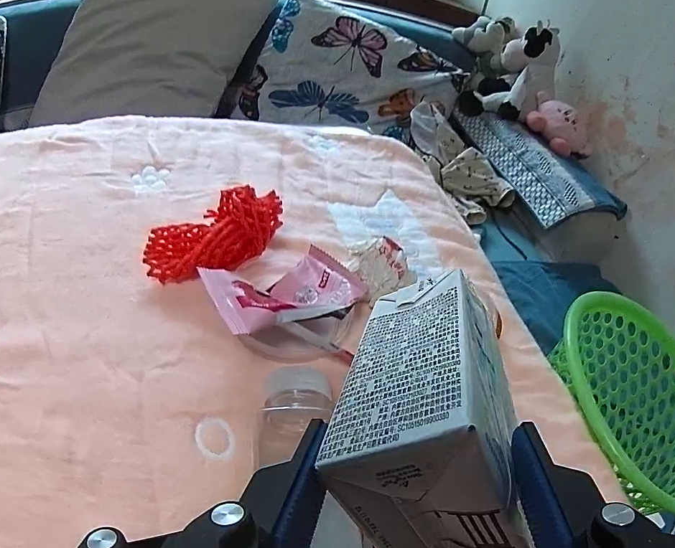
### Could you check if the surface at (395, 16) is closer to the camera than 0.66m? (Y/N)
N

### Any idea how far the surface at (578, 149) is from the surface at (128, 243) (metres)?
approximately 1.210m

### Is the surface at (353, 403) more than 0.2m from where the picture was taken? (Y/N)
N

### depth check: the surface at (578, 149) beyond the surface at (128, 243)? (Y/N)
Y

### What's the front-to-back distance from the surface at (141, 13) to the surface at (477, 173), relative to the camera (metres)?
approximately 0.247m

